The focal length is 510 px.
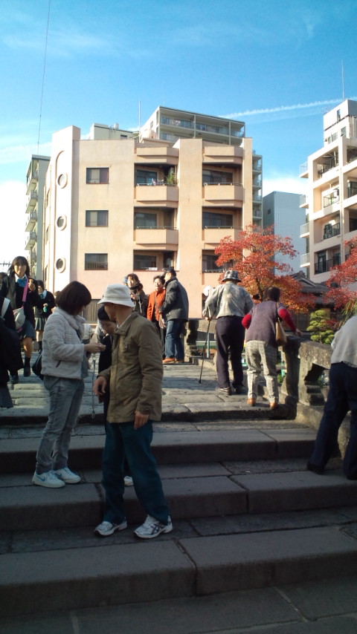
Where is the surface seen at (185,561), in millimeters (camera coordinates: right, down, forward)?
(48, 1659, 3453)

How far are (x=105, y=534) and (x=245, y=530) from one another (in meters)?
1.10

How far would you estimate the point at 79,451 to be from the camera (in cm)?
481

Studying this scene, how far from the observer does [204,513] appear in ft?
14.0

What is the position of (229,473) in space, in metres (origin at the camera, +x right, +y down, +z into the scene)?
(0.48, 1.48, 4.83)

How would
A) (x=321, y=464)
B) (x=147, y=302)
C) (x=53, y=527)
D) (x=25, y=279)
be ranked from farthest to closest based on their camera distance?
(x=147, y=302), (x=25, y=279), (x=321, y=464), (x=53, y=527)

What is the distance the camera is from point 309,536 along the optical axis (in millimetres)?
3930

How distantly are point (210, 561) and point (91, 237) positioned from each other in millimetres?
32326

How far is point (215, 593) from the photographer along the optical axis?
3426 mm

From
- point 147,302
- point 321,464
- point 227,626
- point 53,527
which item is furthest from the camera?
point 147,302

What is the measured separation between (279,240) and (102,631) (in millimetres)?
27063

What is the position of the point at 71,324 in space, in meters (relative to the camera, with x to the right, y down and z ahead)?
(-0.96, 0.06, 4.57)

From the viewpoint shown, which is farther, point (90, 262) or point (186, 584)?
point (90, 262)

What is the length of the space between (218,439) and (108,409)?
1.82 meters

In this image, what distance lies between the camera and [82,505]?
3.99 m

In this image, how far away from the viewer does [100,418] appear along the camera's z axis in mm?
5836

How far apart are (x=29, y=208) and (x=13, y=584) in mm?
56479

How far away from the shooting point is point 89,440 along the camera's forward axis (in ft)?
16.7

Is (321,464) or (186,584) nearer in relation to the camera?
(186,584)

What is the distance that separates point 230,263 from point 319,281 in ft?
35.6

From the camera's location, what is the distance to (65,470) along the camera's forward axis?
4.48 m

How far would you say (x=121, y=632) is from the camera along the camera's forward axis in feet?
9.68

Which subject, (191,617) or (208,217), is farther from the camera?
(208,217)
